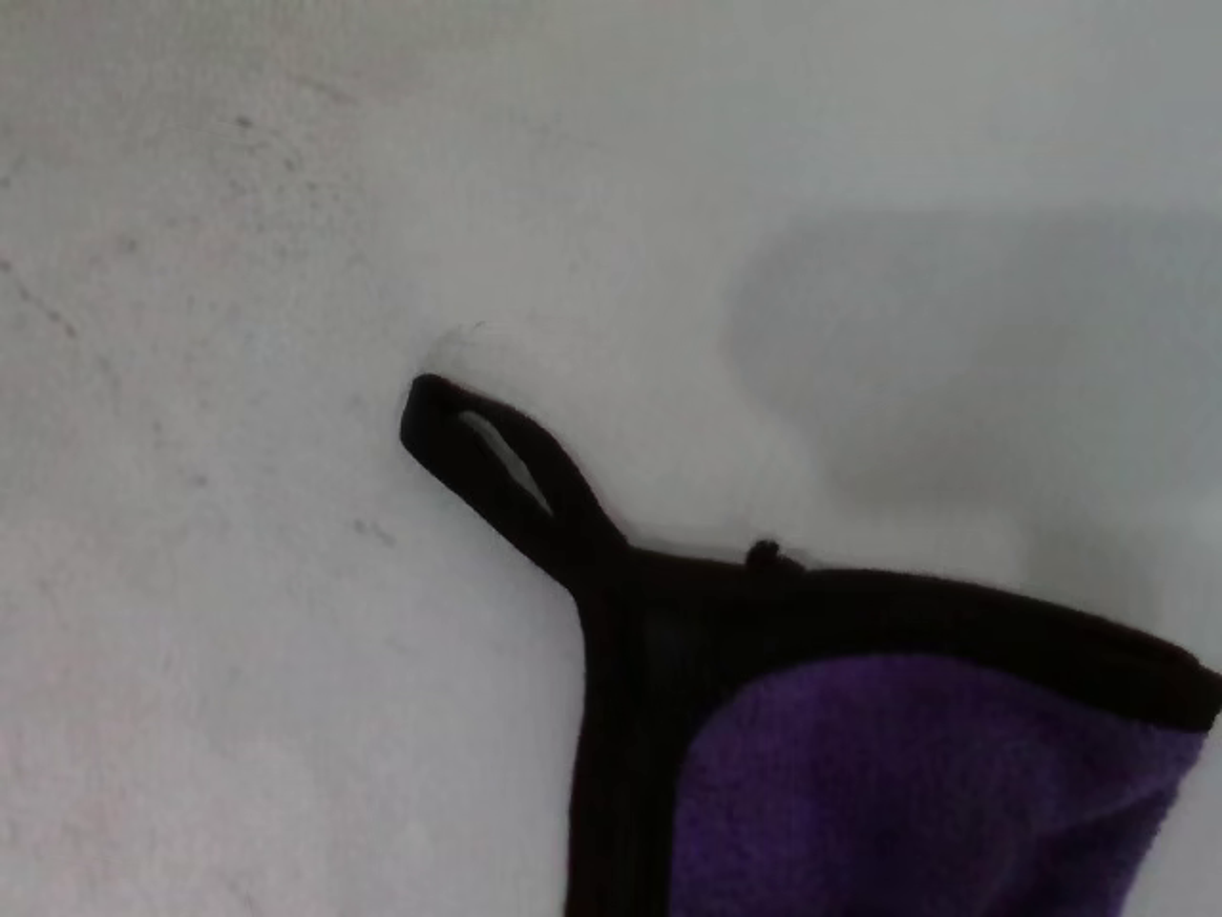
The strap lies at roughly 20.9 cm from the camera.
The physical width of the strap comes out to 2.0 cm.
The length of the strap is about 4.7 cm.
